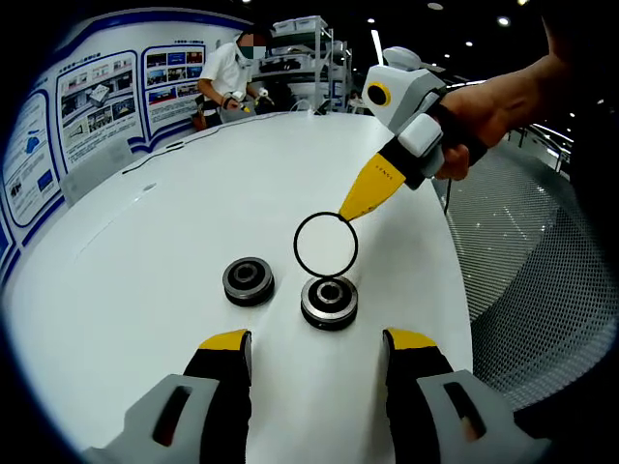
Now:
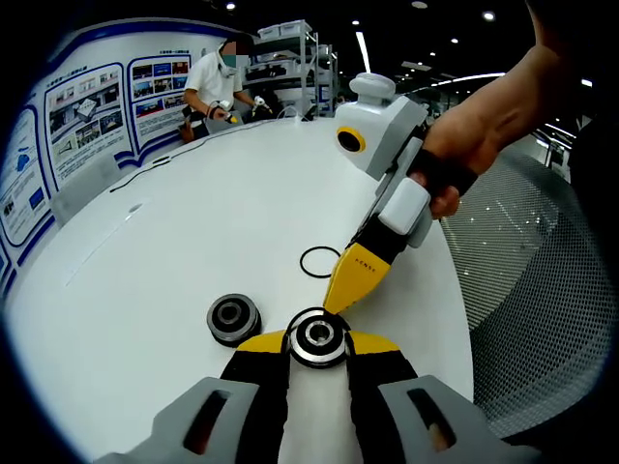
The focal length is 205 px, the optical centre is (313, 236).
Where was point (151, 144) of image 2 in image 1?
[163, 131]
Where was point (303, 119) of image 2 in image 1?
[315, 113]
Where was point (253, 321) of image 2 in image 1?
[268, 281]
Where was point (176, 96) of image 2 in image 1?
[189, 85]
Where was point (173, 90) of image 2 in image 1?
[187, 79]
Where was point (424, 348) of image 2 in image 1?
[425, 319]
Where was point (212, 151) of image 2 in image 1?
[226, 138]
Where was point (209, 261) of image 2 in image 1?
[225, 232]
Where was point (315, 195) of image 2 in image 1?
[327, 181]
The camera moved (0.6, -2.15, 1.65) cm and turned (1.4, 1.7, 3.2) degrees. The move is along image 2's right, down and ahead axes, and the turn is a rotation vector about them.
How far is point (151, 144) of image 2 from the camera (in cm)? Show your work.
In image 1: (163, 131)
Lens distortion: too large to triangulate
Estimated depth ≈ 156.1 cm
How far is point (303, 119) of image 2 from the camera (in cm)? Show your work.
In image 1: (315, 113)
Lens distortion: too large to triangulate
Estimated depth ≈ 123.8 cm
